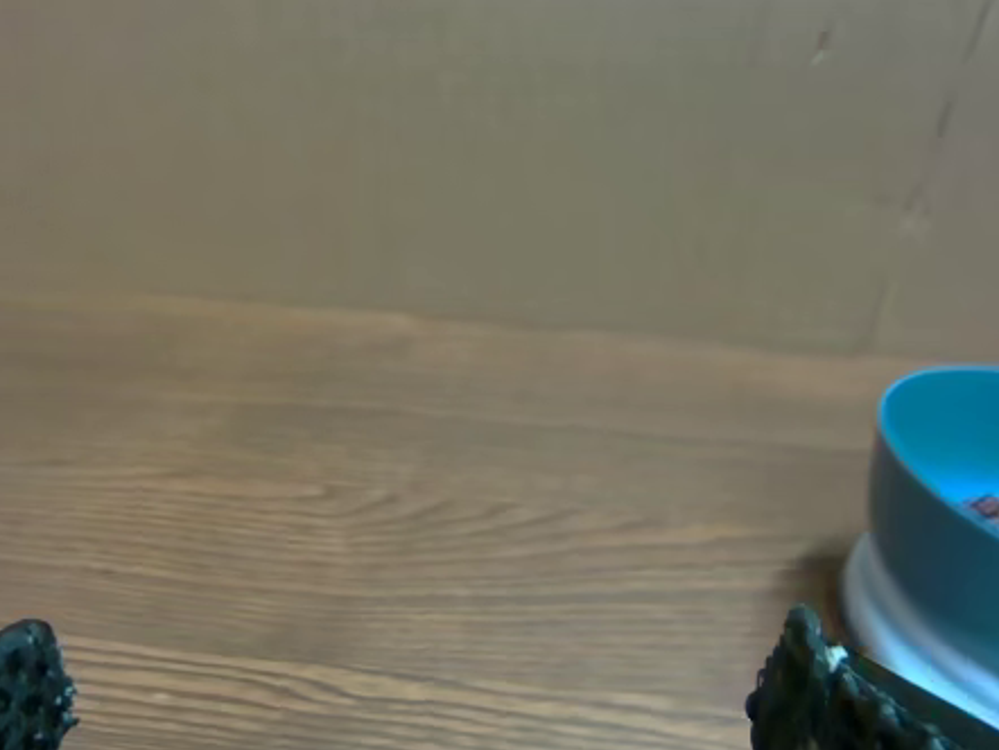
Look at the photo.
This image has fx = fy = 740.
Query: How far past the fingertips, in the pointing direction, is the blue bowl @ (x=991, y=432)? Report lengths in inches. Roughly is fine.
Result: 9
Query: Left/right offset of the blue bowl with respect to the end effector? Report lengths in inches. Roughly is fine.
Result: right by 11
